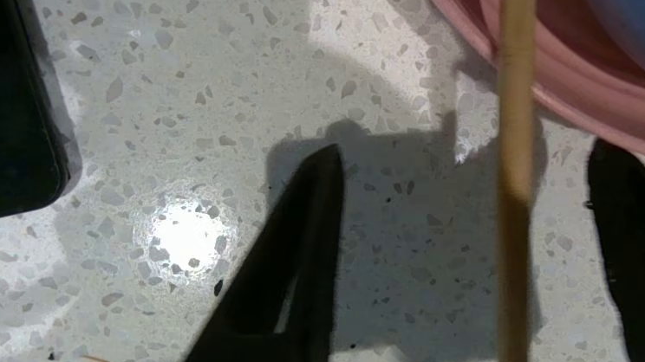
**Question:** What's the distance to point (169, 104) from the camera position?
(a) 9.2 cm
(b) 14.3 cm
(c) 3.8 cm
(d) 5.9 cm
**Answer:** b

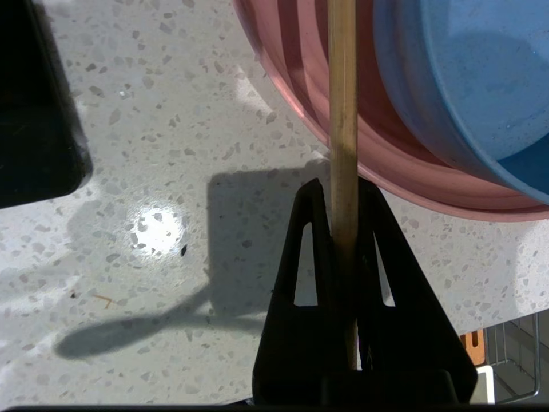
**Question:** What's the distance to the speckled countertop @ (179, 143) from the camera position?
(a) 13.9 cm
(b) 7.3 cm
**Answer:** a

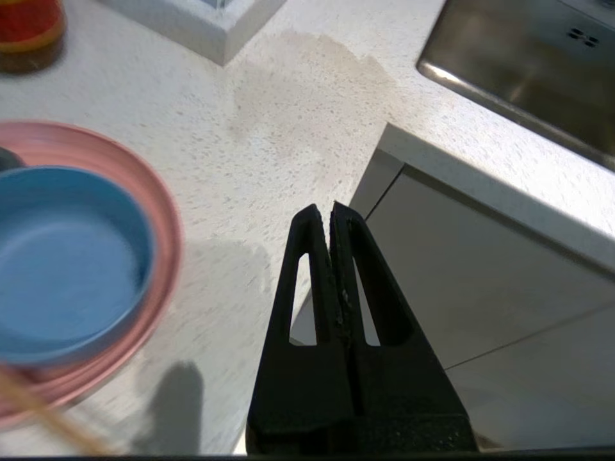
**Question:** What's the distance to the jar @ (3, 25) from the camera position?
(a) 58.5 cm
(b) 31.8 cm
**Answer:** b

